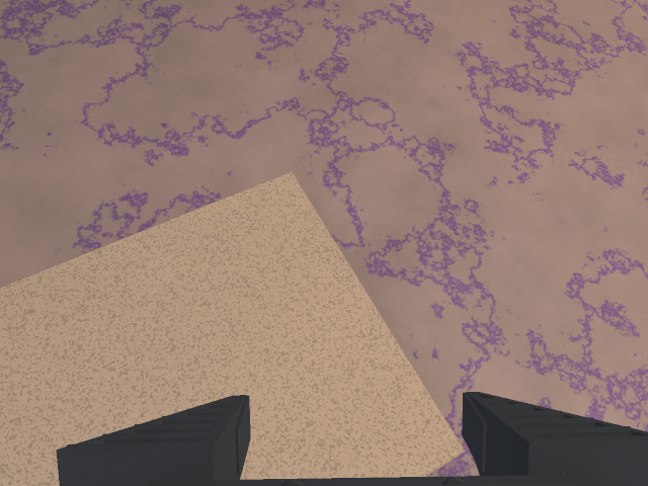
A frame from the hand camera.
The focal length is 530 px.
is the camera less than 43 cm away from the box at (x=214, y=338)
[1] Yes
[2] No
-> 1
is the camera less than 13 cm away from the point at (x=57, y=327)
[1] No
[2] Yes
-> 1
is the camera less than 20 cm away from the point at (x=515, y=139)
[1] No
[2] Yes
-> 1
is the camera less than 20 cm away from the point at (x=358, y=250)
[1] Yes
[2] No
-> 2
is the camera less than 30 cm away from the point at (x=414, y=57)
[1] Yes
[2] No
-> 2
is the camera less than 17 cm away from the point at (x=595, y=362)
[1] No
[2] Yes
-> 1
